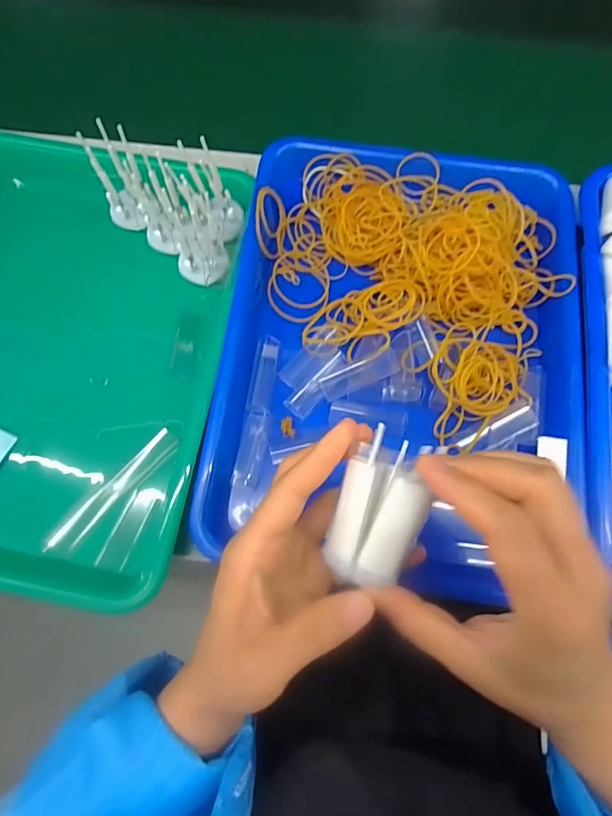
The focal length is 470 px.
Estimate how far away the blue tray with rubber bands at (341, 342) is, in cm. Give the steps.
Edge pixels: (426, 153), (426, 598)
Actual span: about 32.6 cm
Apparent span = 598 - 153 = 445 px
Depth = focal length * actual span / apparent span = 470 * 32.6 / 445 = 34.4 cm
